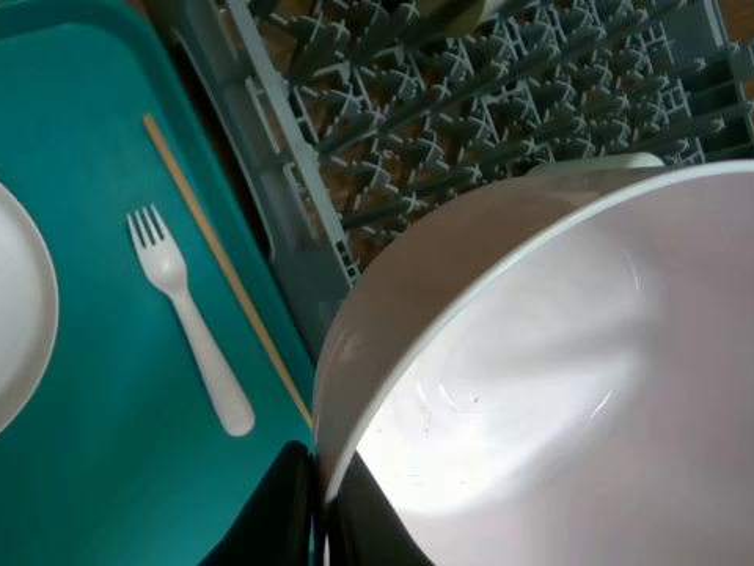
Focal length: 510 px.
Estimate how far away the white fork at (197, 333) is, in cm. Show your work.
True size ≈ 15.8 cm
Opposite edges: (137, 211), (246, 431)
Size in pixels = √((246 − 137)² + (431 − 211)²) = 246 px
Depth = focal length × true size ÷ size in pixels = 510 × 15.8 ÷ 246 = 32.8 cm
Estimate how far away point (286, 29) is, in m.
0.355
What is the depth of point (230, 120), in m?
0.303
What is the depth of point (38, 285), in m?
0.289
